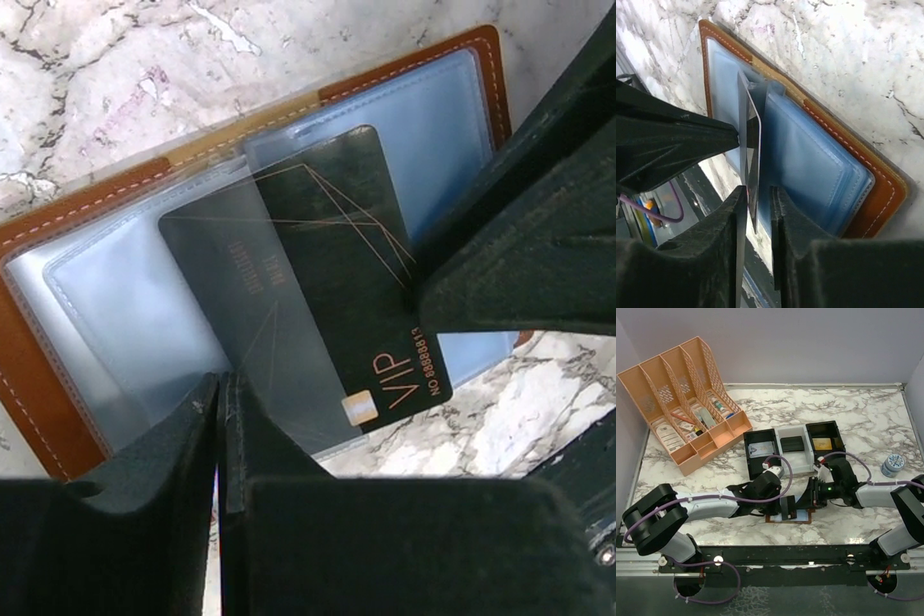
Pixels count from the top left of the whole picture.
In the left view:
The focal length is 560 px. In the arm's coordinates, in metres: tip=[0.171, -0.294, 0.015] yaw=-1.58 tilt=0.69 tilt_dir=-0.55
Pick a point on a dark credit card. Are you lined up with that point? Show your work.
Dark credit card: at (353, 257)
Going straight down, the gripper lands at: (211, 374)
Gap right in the image ≈ 0.030 m
Gap up in the image ≈ 0.034 m
Image right, in the arm's axes = (cos(yaw), sin(yaw)) = (cos(-1.58), sin(-1.58)) = (-0.009, -1.000)
Image up, in the arm's axes = (-sin(yaw), cos(yaw)) = (1.000, -0.009)
Move = gap right × image right + gap up × image up = 0.030 × (-0.009, -1.000) + 0.034 × (1.000, -0.009) = (0.034, -0.030) m
Target = tip + move = (0.171, -0.294) + (0.034, -0.030) = (0.205, -0.324) m
Length of the move = √(0.034² + (-0.030)²) = 0.045 m
Lined up (within 0.02 m)? 0.045 ≥ 0.02, so no
